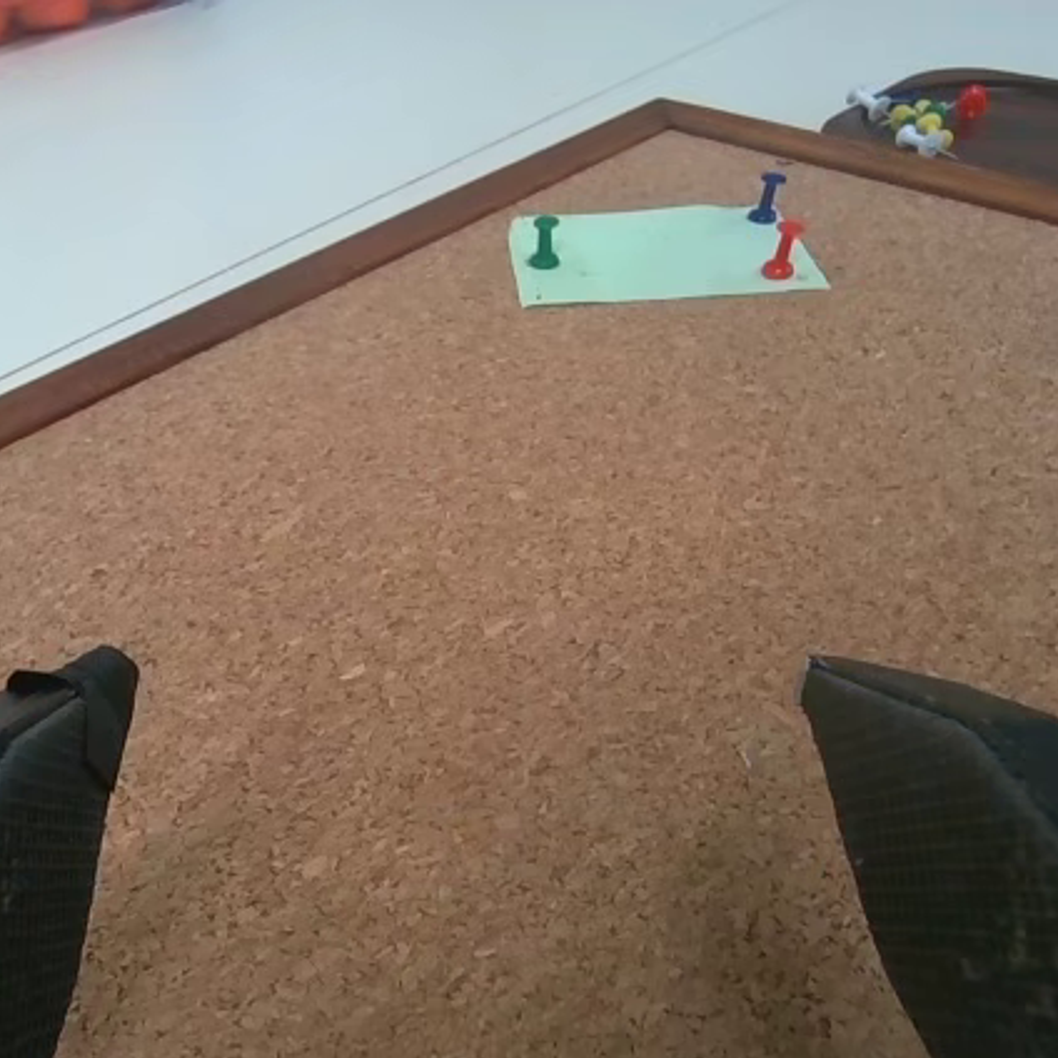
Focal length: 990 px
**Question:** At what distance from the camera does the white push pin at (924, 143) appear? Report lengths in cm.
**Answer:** about 28.9 centimeters

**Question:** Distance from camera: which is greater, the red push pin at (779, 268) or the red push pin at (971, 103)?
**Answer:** the red push pin at (971, 103)

